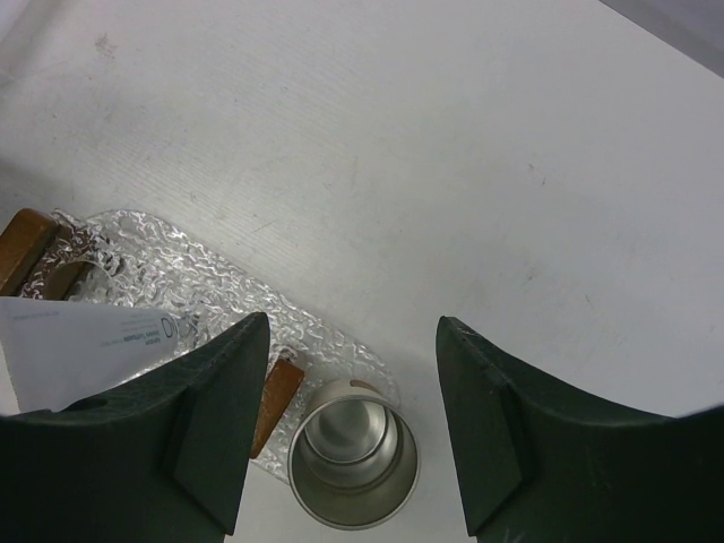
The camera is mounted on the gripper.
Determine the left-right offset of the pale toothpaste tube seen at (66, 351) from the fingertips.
11.0cm to the left
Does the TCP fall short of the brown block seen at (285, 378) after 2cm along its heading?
yes
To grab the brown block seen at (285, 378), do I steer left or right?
left
